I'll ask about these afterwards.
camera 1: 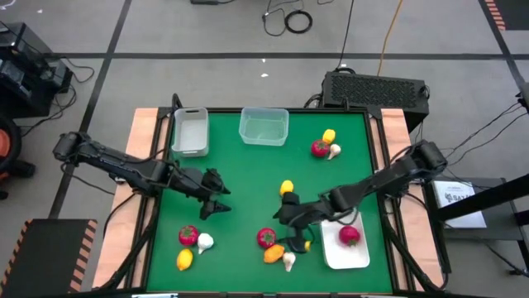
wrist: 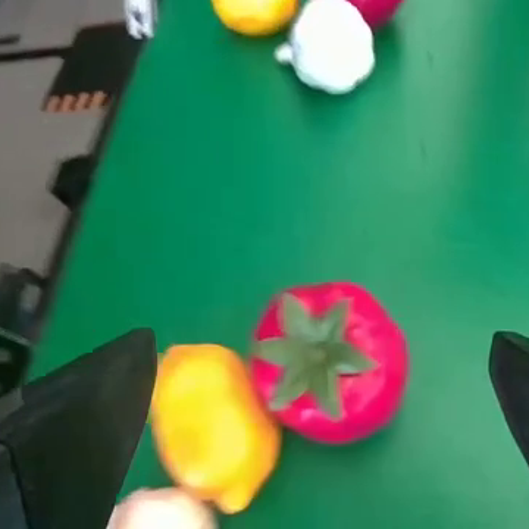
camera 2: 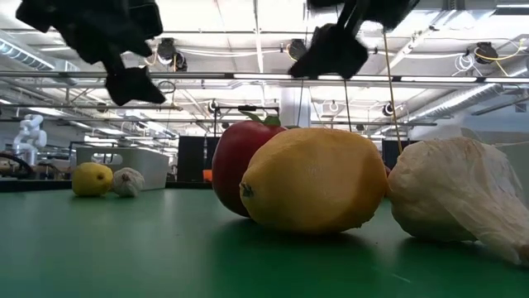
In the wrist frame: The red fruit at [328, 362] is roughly 6 cm across.
